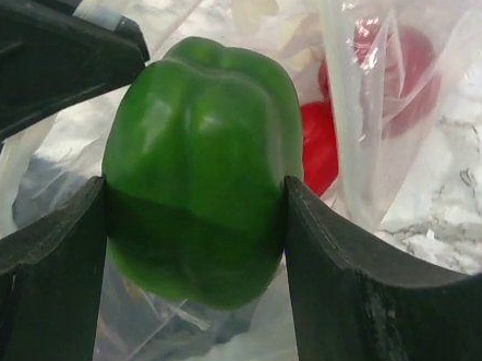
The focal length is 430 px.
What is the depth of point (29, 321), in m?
0.074
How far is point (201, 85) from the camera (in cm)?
12.2
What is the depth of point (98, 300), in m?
0.115
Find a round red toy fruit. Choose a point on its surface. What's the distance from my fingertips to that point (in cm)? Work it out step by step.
Where the fingertips would meet: at (200, 189), depth ≈ 14.9 cm
Round red toy fruit: at (320, 154), depth ≈ 27.7 cm
Forward = object depth - fingertip depth = 27.7 - 14.9 = 12.8 cm
Right of the fingertips ≈ 7.2 cm
Down from the fingertips ≈ -0.5 cm
Straight-line distance = √(forward² + right² + down²) = √(12.8² + 7.2² + (-0.5)²) = 14.7 cm
